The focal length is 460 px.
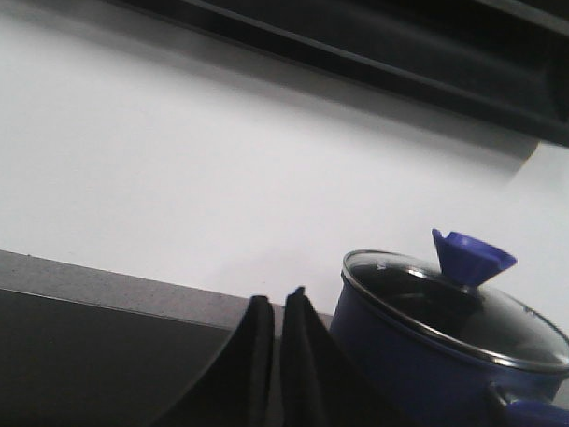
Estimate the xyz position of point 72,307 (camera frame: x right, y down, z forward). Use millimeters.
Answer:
(-219, 97, 481)

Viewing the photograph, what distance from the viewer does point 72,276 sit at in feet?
1.785

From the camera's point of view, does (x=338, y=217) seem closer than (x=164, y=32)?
No

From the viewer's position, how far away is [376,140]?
57.7 centimetres

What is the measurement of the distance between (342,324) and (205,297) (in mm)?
285

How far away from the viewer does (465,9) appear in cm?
53.0

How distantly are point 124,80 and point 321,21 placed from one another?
22.9 cm

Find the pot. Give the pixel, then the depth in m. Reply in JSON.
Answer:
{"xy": [430, 365], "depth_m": 0.281}

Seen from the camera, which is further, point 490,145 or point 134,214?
point 490,145

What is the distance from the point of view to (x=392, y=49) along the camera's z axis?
20.06 inches

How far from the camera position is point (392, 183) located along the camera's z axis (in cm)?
59.5

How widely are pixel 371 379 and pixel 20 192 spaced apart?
446 mm

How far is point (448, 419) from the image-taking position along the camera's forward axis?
0.283 metres

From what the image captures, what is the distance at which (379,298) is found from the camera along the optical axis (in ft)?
0.998

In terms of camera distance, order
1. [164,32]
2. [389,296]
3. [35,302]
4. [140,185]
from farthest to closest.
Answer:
1. [140,185]
2. [164,32]
3. [35,302]
4. [389,296]

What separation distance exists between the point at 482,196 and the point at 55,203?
1.763ft

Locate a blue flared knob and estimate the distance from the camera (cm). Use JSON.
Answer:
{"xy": [473, 258], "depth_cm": 32.0}

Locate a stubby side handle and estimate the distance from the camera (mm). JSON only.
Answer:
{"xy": [537, 422], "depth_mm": 250}

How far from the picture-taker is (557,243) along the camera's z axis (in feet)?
2.143

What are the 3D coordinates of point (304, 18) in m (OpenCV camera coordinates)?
(0.021, -0.208, 0.486)
